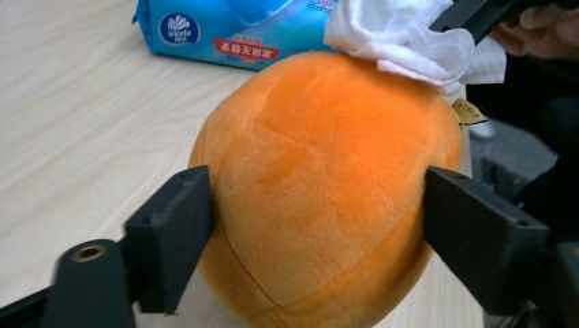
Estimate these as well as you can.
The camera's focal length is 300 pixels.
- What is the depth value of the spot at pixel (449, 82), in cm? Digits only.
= 10.3
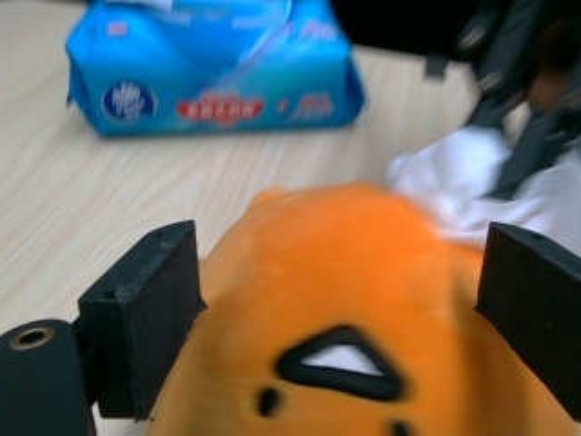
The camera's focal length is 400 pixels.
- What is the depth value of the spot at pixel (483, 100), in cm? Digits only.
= 13.7
